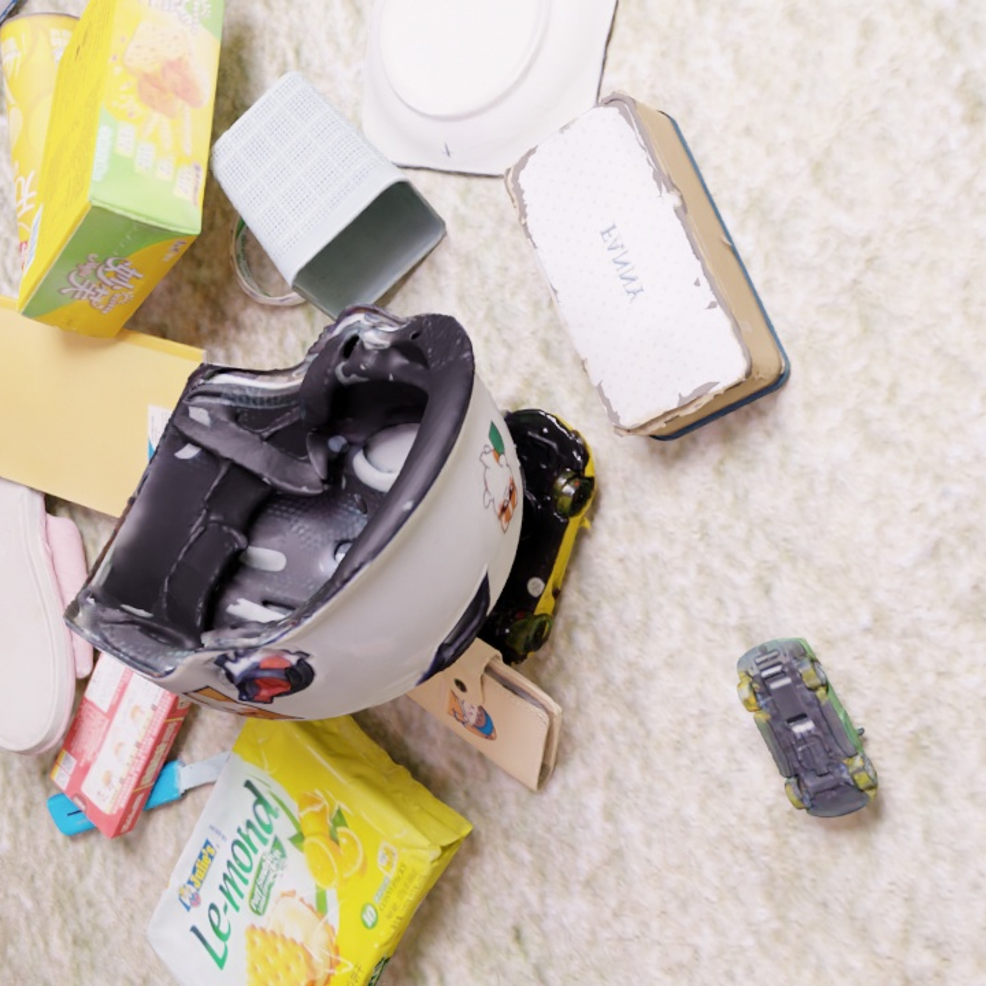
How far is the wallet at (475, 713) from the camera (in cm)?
73.5
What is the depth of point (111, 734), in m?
0.895
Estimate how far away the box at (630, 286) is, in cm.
65.9
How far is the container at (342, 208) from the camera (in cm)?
75.3
